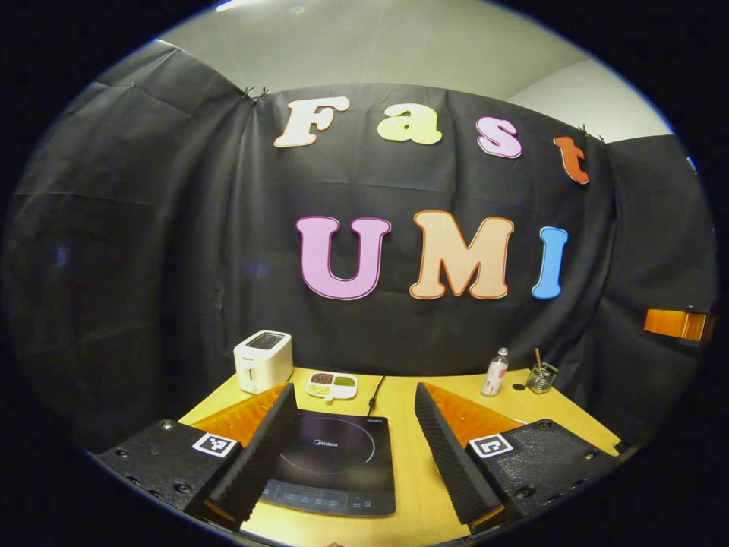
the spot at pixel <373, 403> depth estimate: 0.57 meters
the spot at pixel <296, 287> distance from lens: 0.78 meters
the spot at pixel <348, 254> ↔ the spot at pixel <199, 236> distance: 0.54 meters
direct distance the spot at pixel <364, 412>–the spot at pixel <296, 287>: 0.49 meters
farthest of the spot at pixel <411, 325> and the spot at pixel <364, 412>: the spot at pixel <411, 325>
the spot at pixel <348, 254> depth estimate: 0.75 meters
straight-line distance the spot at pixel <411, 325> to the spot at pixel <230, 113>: 1.19 meters
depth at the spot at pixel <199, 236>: 0.70 meters
